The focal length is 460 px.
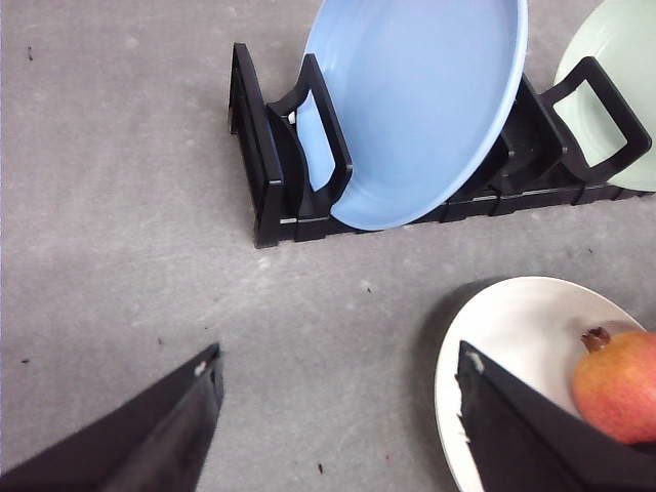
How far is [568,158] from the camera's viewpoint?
438mm

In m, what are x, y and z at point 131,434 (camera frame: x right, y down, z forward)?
(-0.037, 0.033, 0.082)

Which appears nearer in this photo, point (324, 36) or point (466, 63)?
point (466, 63)

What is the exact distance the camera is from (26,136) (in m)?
0.339

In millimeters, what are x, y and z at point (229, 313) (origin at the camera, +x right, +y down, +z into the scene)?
(-76, 46, 313)

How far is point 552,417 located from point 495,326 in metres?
0.269

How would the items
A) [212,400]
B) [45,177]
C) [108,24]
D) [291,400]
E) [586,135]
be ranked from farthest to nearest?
[586,135] > [108,24] > [45,177] > [291,400] > [212,400]

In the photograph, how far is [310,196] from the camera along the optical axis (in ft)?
1.122

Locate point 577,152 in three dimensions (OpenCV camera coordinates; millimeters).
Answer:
(222, -88, 441)

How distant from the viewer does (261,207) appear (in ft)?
1.013

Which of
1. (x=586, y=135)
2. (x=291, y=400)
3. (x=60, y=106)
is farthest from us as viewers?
(x=586, y=135)

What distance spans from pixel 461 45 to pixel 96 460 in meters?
0.281

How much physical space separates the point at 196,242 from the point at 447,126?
188 millimetres

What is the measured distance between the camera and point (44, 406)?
10.27 inches

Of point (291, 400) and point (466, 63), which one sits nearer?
point (466, 63)

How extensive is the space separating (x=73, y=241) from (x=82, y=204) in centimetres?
2.9

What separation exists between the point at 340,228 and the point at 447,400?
0.473 feet

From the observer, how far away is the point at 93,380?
0.273 m

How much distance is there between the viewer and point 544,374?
0.345 m

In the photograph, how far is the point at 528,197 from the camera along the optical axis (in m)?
0.407

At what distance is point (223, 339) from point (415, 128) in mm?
188

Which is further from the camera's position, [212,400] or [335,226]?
[335,226]

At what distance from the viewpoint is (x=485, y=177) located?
37.3cm
